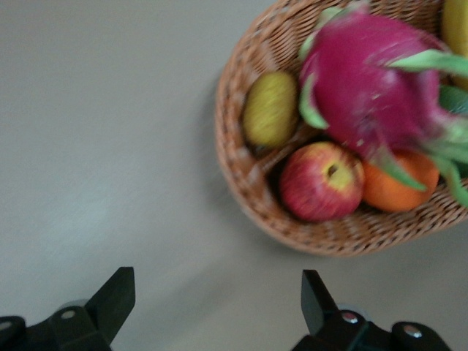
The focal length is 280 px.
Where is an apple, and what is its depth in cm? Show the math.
Location: (322, 175)
Endpoints: (279, 187), (363, 174)
Size in the image = √((363 − 279)² + (187 − 174)²) = 85 px
Physical size ≈ 7.3 cm
Distance from the camera = focal length × physical size ÷ size in the image = 280 × 7.3 ÷ 85 = 24.0 cm
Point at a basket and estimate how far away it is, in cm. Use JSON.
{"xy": [268, 47], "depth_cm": 25.1}
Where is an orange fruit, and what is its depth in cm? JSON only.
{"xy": [385, 194], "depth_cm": 24.9}
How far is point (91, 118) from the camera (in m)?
0.295
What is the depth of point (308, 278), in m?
0.138
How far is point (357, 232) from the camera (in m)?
0.274
